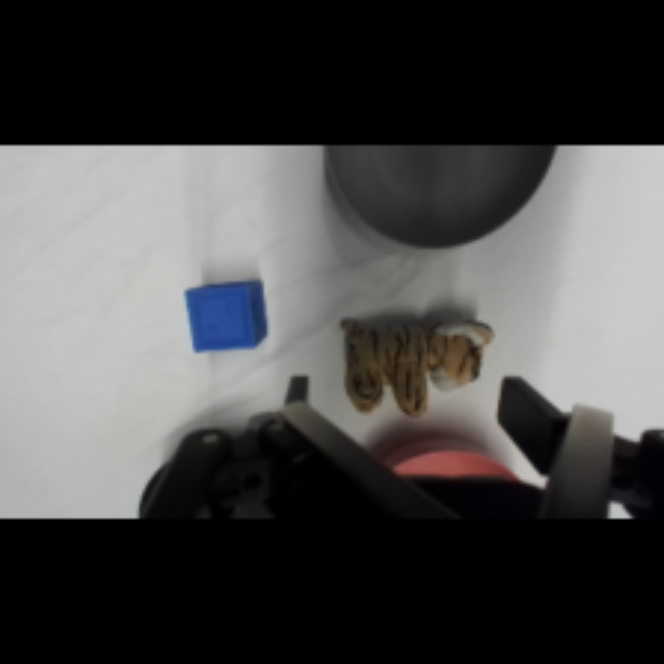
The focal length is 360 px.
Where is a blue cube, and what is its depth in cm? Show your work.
Pixel: (226, 315)
Edge pixels: (225, 286), (229, 349)
Size in pixels = √((229 - 225)² + (349 - 286)²) = 63 px
True size ≈ 5.4 cm
Depth = focal length · true size / size in pixels = 360 · 5.4 / 63 = 30.9 cm
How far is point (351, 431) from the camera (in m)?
0.38
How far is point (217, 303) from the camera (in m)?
0.31
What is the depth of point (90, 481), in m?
0.40
